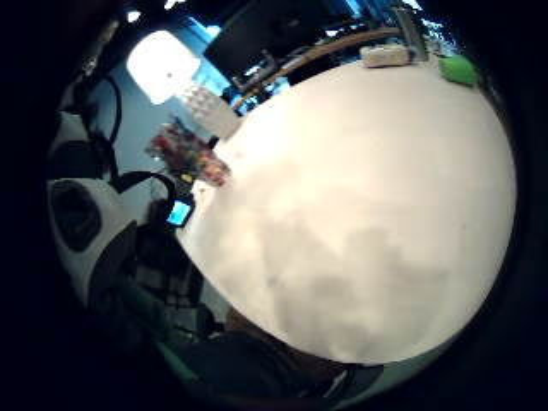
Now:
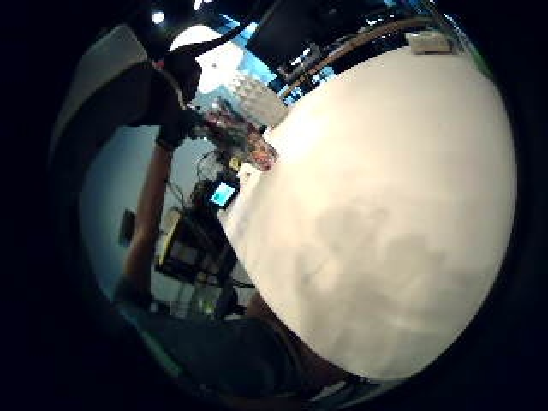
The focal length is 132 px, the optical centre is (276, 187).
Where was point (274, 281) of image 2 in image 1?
[245, 293]
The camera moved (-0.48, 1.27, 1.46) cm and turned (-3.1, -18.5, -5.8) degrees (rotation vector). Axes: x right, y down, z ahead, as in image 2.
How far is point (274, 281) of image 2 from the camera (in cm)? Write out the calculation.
In image 1: (245, 293)
Lens distortion: too large to triangulate
Estimated depth ≈ 16.5 cm
